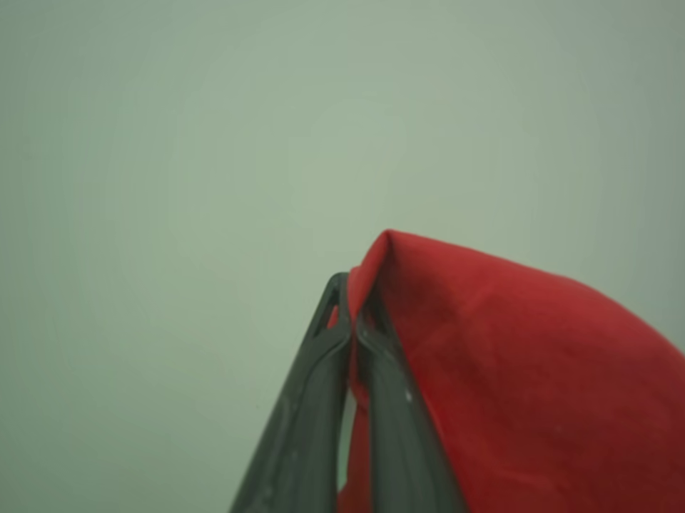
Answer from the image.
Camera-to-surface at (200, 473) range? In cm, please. 47.2 cm
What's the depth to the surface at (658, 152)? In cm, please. 57.9 cm
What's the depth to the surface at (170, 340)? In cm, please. 45.1 cm
